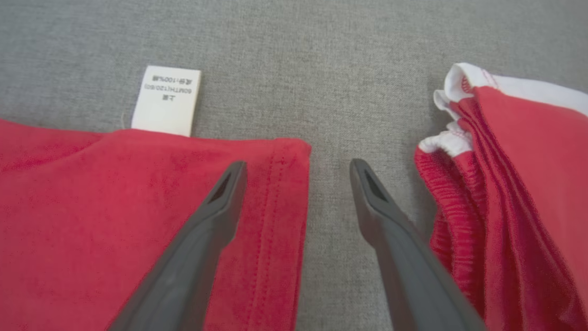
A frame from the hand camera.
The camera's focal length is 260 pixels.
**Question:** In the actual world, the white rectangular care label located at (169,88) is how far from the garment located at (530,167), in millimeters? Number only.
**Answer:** 163

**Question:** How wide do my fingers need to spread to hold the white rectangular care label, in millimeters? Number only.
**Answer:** 27

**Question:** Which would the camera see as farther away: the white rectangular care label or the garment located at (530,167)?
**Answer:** white rectangular care label

